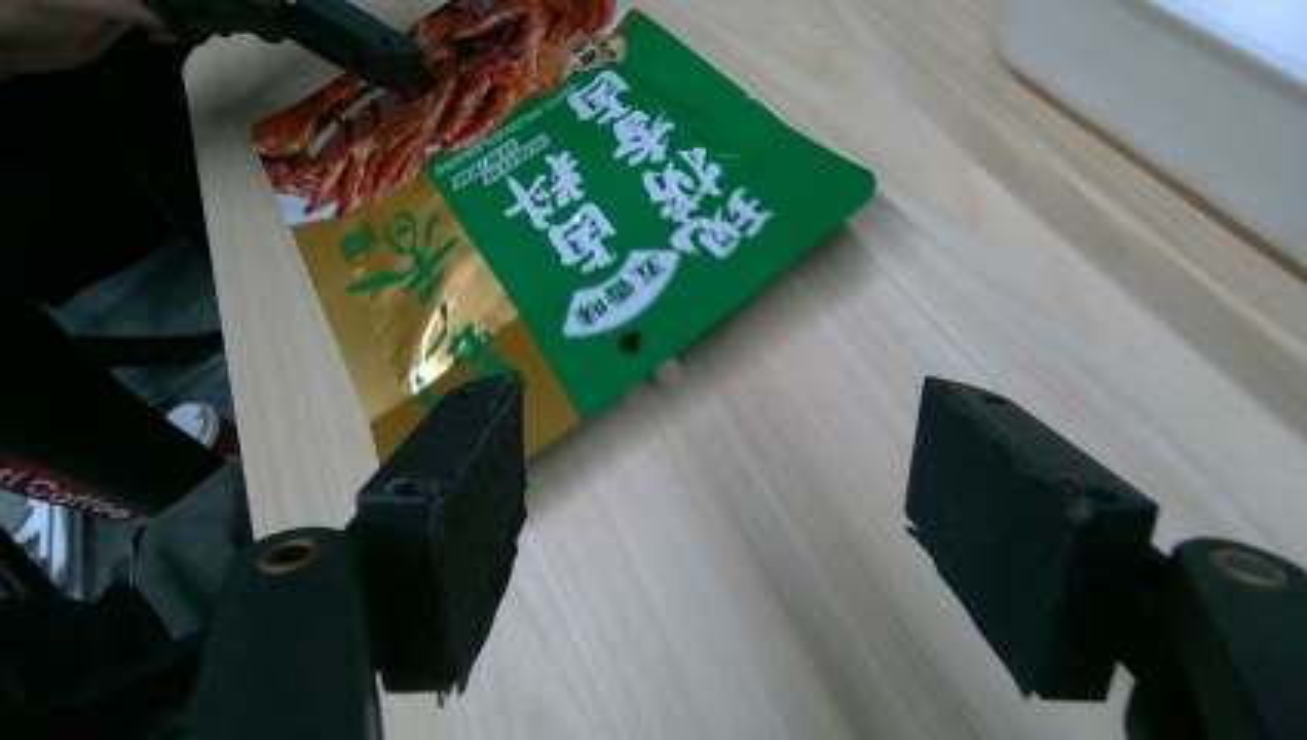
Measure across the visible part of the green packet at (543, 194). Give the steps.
Real span ≈ 16.1 cm
Endpoints: (333, 330), (725, 78)
Apparent span = √((725 - 333)² + (330 - 78)²) = 466 px
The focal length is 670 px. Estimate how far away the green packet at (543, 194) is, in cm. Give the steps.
Distance = focal length × real span / apparent span = 670 × 16.1 / 466 = 23.1 cm
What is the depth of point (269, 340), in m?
0.247
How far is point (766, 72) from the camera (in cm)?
23.6
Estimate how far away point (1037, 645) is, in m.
0.072
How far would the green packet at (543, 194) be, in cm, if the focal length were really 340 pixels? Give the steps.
Distance = focal length × real span / apparent span = 340 × 16.1 / 466 = 11.7 cm
